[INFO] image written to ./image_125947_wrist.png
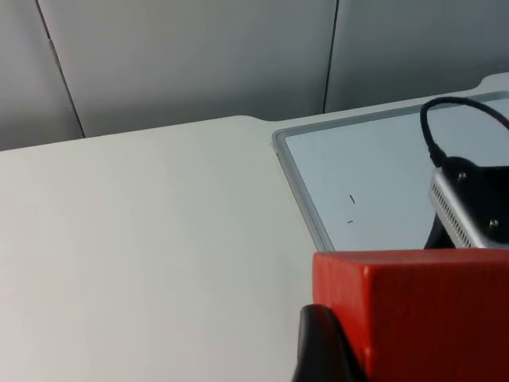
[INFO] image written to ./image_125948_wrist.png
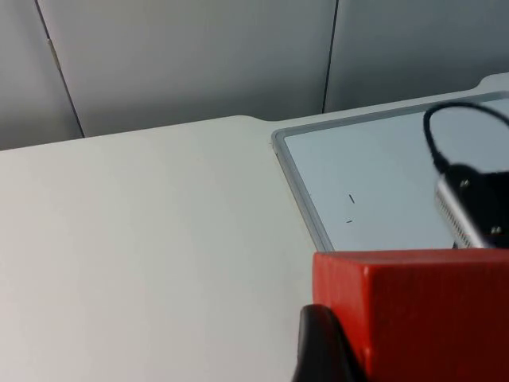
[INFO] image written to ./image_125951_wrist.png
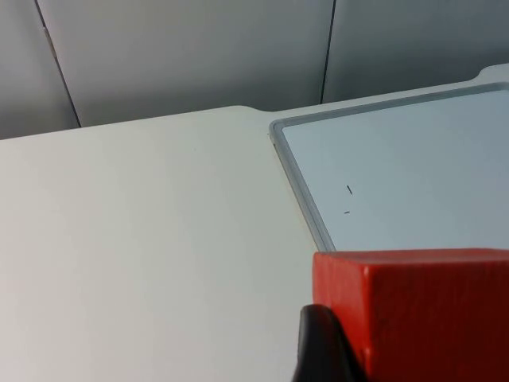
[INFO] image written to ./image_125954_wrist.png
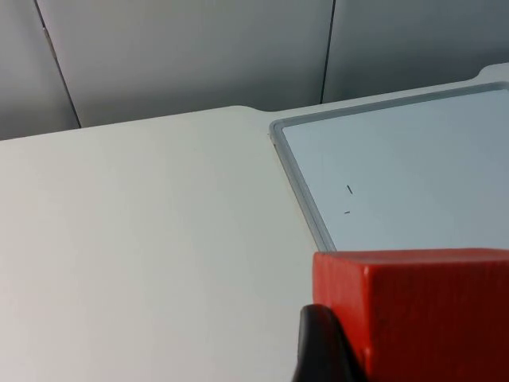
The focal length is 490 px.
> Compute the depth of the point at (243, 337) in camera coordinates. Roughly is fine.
501 mm
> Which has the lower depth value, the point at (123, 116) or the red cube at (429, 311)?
the red cube at (429, 311)
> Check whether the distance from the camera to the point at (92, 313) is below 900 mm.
yes
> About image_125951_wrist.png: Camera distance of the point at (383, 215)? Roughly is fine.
597 mm
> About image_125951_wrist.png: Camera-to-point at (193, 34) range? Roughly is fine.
704 mm
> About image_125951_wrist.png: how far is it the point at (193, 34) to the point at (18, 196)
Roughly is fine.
326 mm
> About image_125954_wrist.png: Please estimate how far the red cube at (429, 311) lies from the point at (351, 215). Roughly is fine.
500 mm
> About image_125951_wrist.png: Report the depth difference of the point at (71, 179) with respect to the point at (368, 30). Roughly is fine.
-101 mm
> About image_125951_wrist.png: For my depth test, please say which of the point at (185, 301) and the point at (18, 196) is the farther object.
the point at (18, 196)
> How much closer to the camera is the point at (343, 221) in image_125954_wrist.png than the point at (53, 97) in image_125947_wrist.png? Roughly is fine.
136 mm
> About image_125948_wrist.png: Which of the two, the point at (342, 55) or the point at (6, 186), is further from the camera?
the point at (342, 55)
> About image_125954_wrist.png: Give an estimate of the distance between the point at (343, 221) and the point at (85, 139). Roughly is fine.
386 mm
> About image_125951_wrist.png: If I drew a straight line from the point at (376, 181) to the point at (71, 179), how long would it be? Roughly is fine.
401 mm
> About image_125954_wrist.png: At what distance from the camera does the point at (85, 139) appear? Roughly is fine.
704 mm
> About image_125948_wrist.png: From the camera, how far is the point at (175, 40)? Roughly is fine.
699 mm
